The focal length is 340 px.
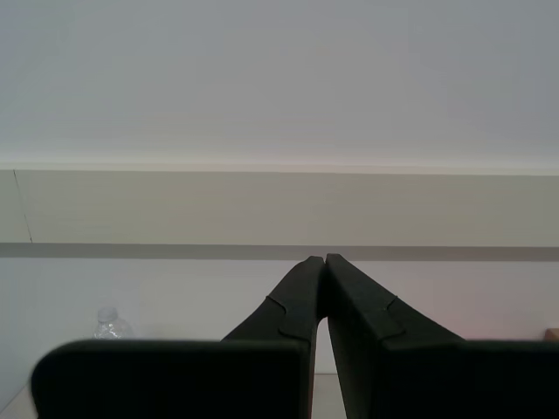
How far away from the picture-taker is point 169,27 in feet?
1.32

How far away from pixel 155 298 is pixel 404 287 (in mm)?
400

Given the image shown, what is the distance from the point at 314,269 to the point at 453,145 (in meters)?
0.43

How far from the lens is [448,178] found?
1.472 feet

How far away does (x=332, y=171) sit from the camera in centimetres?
44.8

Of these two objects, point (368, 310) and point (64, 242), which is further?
point (64, 242)

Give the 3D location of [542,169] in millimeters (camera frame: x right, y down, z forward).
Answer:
(350, -58, 464)

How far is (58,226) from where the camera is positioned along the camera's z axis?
0.48 metres

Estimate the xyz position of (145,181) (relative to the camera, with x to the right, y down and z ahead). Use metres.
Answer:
(-0.187, -0.041, 0.451)

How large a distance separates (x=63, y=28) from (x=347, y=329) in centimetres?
49.7

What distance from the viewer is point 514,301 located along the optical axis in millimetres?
558

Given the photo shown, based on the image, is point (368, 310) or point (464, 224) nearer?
point (368, 310)

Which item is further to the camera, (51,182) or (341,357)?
(51,182)

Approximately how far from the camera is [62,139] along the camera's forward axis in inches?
17.67

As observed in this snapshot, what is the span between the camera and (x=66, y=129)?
0.45 m

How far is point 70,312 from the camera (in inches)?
22.00

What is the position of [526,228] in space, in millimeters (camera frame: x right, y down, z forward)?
(338, 23, 480)

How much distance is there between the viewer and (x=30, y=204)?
1.531ft

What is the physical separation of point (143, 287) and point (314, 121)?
37.1 centimetres

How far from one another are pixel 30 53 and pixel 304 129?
34.8 cm

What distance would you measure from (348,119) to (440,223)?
19.3cm
